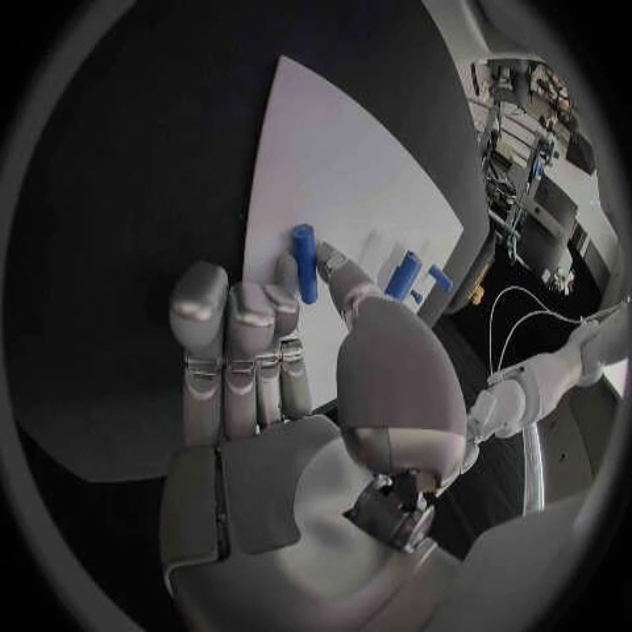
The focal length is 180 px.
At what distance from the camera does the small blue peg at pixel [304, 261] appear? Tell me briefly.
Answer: Depth: 11.7 centimetres.
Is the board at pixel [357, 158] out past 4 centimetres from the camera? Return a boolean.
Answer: true
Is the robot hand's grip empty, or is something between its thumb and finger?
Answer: Something is between them
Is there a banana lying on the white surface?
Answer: No
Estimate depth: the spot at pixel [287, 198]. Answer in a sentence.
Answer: That's 9.6 centimetres.
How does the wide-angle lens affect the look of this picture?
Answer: The view is curved and distorted, with dark rounded edges around the frame.
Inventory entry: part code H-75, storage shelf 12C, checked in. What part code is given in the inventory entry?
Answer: H-75
